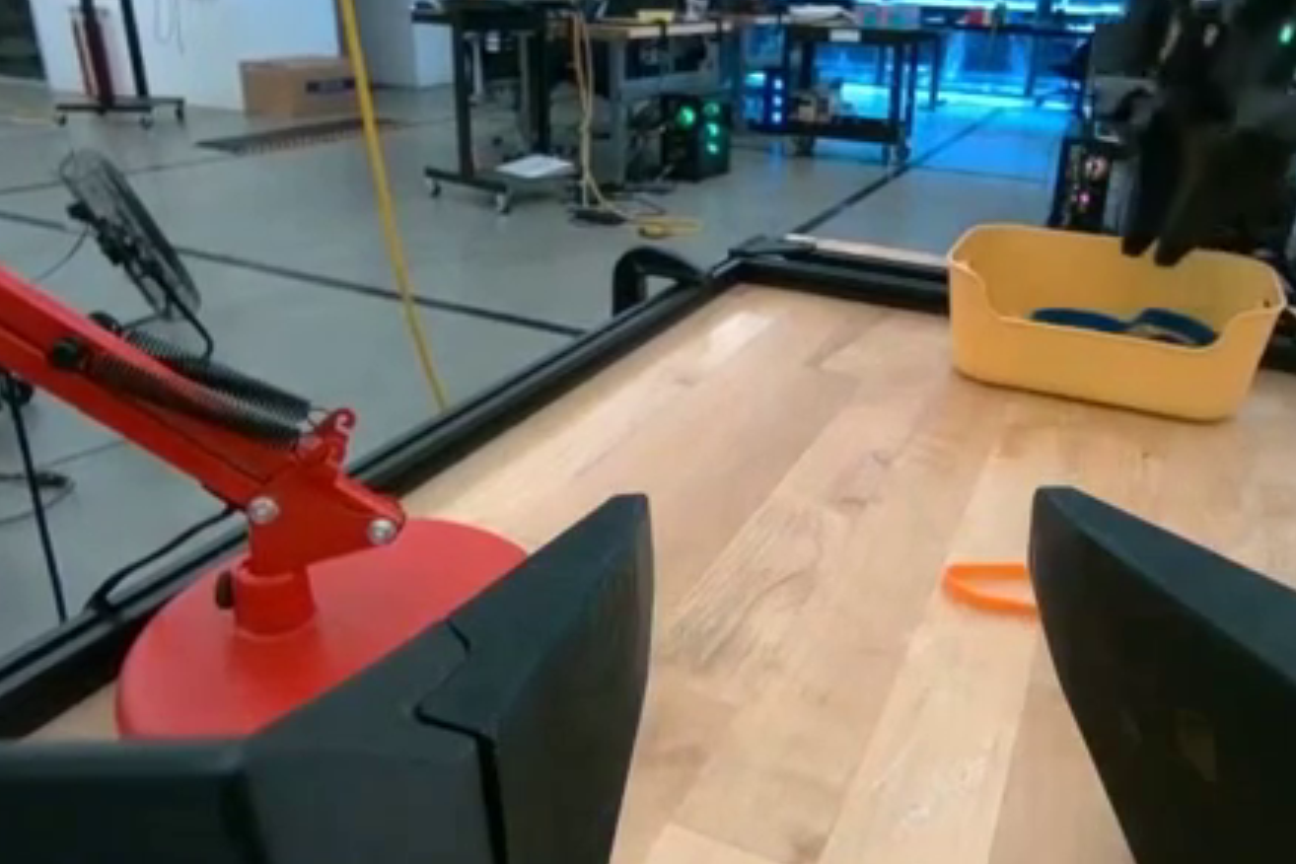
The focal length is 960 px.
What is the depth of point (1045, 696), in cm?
35.1
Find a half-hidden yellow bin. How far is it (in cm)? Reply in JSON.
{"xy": [1025, 270], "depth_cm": 71.0}
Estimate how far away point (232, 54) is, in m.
5.33
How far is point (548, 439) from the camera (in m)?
0.53
